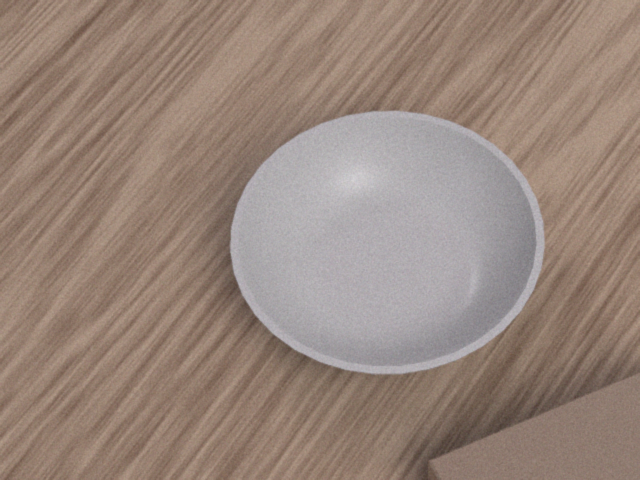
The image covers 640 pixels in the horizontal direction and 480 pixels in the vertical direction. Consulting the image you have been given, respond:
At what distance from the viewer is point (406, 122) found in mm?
679

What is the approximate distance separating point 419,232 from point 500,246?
3.4cm

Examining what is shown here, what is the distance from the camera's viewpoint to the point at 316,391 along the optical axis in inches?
25.48

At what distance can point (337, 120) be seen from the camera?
2.229 feet

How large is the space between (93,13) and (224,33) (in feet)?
0.191

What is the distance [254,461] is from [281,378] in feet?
0.115

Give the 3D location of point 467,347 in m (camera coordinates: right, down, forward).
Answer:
(0.052, 0.038, 0.622)

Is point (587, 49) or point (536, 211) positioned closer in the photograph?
point (536, 211)

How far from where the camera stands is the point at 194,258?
2.237 ft

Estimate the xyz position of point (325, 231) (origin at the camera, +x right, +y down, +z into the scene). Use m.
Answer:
(0.002, -0.003, 0.681)

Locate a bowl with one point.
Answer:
(387,242)

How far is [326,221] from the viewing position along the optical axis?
2.238 feet

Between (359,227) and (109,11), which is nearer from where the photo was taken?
(359,227)

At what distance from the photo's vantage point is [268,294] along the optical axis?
0.652 m

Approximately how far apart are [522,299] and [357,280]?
0.227 feet

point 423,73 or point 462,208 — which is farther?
point 423,73

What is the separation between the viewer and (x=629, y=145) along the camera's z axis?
0.701 m

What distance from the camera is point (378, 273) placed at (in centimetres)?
66.9
